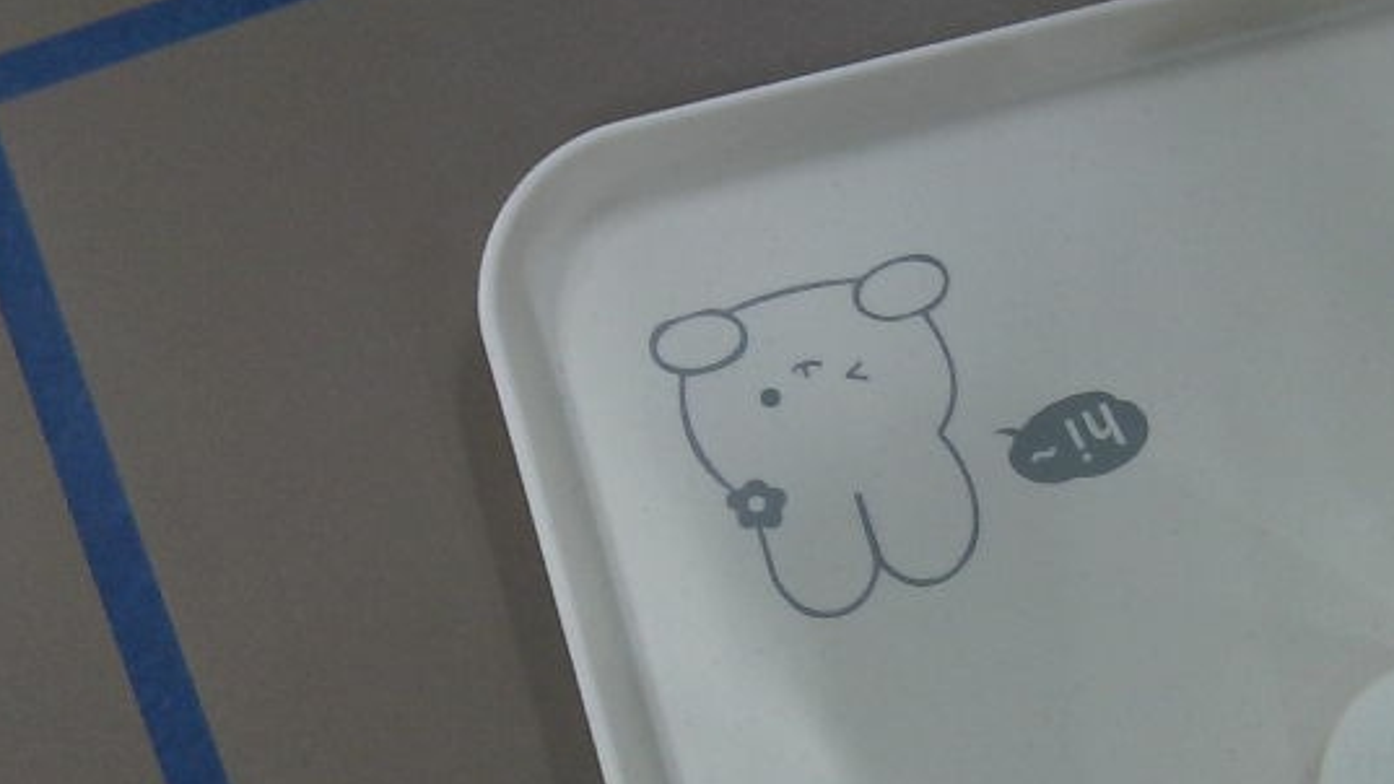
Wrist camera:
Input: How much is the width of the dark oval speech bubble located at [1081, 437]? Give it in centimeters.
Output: 1.6 cm.
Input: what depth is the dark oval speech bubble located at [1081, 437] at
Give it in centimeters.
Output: 23.3 cm.
